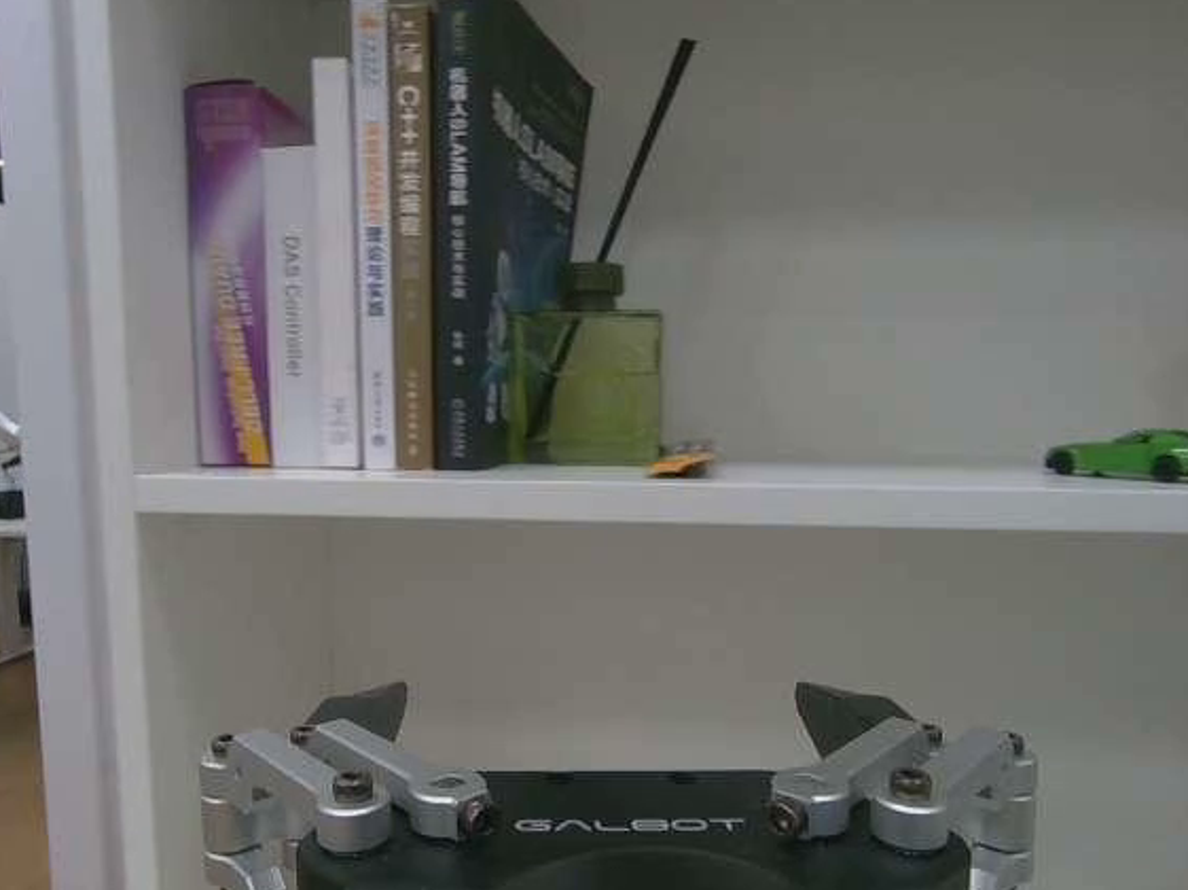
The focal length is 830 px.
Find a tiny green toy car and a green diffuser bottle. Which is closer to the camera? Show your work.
Tiny green toy car: at (1165, 454), depth ≈ 38.6 cm
Green diffuser bottle: at (587, 357), depth ≈ 47.7 cm
Comparison: 38.6 < 47.7
Closer: tiny green toy car
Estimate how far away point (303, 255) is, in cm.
43.8
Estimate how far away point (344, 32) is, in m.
0.589
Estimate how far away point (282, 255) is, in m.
0.440
